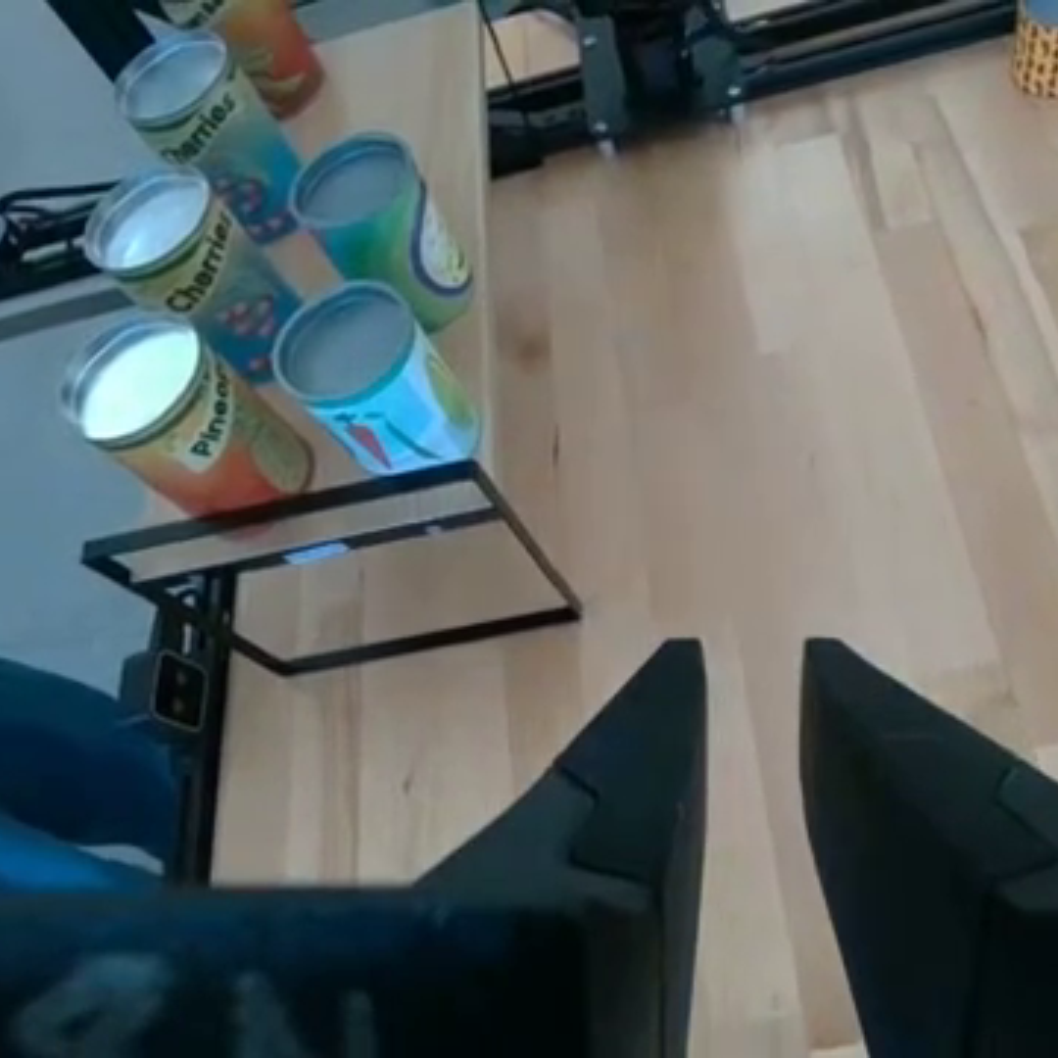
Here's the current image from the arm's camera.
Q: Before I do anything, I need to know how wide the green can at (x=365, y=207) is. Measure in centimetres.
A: The green can at (x=365, y=207) is approximately 5.6 centimeters in width.
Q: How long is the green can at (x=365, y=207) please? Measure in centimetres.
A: Physically, the green can at (x=365, y=207) is about 10.2 centimeters in length.
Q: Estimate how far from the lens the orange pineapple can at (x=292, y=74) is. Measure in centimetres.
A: The distance from the camera to the orange pineapple can at (x=292, y=74) is 61.6 centimeters.
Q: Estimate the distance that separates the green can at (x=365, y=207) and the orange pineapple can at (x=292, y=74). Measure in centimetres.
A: The Euclidean distance from the green can at (x=365, y=207) to the orange pineapple can at (x=292, y=74) measures 23.7 centimeters.
